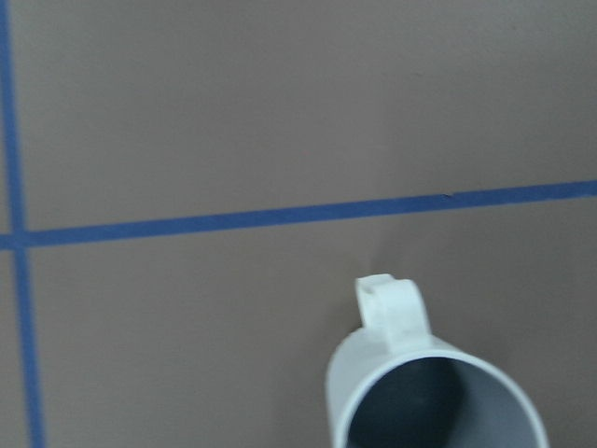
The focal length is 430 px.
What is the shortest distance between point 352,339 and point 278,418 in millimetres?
68

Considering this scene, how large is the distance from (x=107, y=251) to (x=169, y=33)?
0.468ft

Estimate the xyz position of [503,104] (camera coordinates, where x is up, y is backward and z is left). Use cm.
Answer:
(7.6, -26.9, -12.7)

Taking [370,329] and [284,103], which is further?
[284,103]

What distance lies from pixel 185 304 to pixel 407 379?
14.2 cm

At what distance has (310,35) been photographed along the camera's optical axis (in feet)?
0.895

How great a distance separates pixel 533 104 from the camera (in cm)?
26.9

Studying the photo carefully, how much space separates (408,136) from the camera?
26.9 centimetres

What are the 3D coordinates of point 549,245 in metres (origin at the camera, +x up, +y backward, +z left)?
(-0.012, -0.265, -0.154)

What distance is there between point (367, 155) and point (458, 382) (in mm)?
148

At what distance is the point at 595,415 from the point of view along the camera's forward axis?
0.260 metres

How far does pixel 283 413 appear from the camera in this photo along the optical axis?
264 mm

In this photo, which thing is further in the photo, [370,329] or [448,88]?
[448,88]

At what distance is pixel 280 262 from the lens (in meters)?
0.267

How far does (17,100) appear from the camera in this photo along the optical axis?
0.899 ft

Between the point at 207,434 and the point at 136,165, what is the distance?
0.171 m

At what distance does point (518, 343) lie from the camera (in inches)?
10.35

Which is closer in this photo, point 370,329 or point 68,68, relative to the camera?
point 370,329

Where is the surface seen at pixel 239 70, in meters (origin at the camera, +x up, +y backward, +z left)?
(0.098, -0.273, 0.038)

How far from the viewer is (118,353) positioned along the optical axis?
267mm

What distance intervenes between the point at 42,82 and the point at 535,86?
0.310 metres
